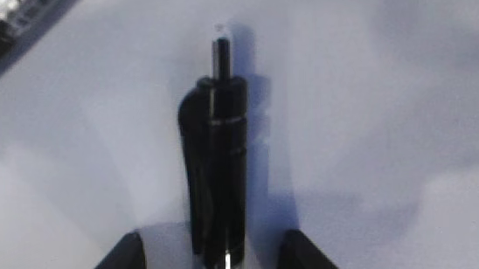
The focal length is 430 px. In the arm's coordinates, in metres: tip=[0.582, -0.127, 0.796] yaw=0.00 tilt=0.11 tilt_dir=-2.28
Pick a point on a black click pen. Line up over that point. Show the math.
Black click pen: at (216, 224)
Spot straight below the gripper: (209, 244)
Gap right in the image ~ 0.002 m
Gap up in the image ~ 0.015 m
Image right, in the arm's axes = (cos(yaw), sin(yaw)) = (cos(0.00), sin(0.00)) = (1.000, 0.000)
Image up, in the arm's axes = (-sin(yaw), cos(yaw)) = (0.000, 1.000)
Move = gap right * image right + gap up * image up = 0.002 * (1.000, 0.000) + 0.015 * (0.000, 1.000) = (0.002, 0.015) m
Target = tip + move = (0.582, -0.127) + (0.002, 0.015) = (0.584, -0.112) m
Length of the move = sqrt(0.002**2 + 0.015**2) = 0.015 m
Lined up already (within 0.02 m)? 0.015 < 0.02, so yes
